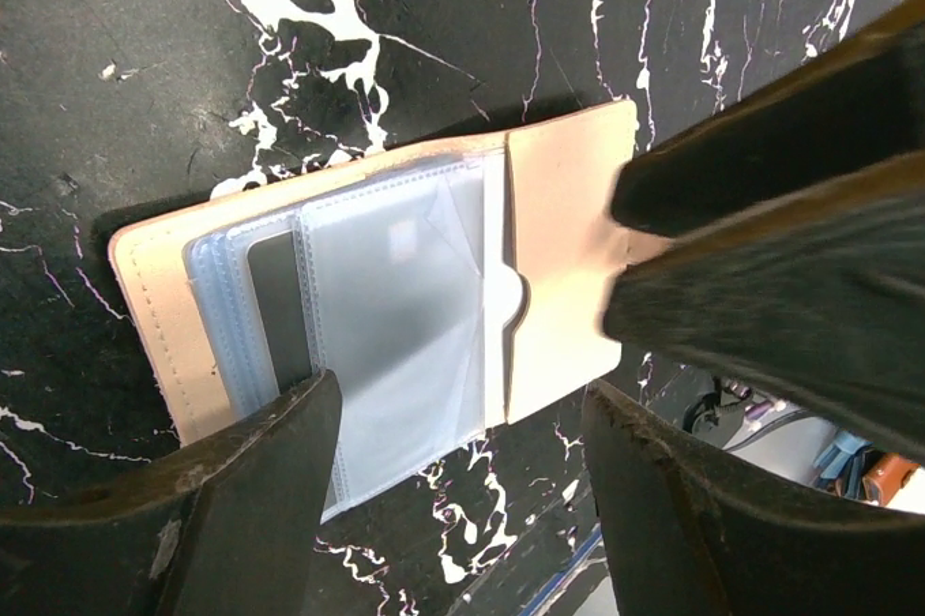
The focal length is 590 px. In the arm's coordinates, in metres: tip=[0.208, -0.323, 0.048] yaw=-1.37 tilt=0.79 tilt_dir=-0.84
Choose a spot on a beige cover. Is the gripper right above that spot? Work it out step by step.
Beige cover: at (568, 153)
Spot straight below the gripper: (399, 348)
Offset right in the image ≈ 0.062 m
Offset up in the image ≈ 0.045 m
Image right, in the arm's axes = (cos(yaw), sin(yaw)) = (cos(-1.37), sin(-1.37)) = (0.199, -0.980)
Image up, in the arm's axes = (-sin(yaw), cos(yaw)) = (0.980, 0.199)
Move = offset right × image right + offset up × image up = 0.062 × (0.199, -0.980) + 0.045 × (0.980, 0.199) = (0.056, -0.052) m
New position = tip + move = (0.208, -0.323) + (0.056, -0.052) = (0.264, -0.375) m
Length of the move = √(0.056² + (-0.052)²) = 0.076 m
Lined up (within 0.02 m)? 0.076 ≥ 0.02, so no
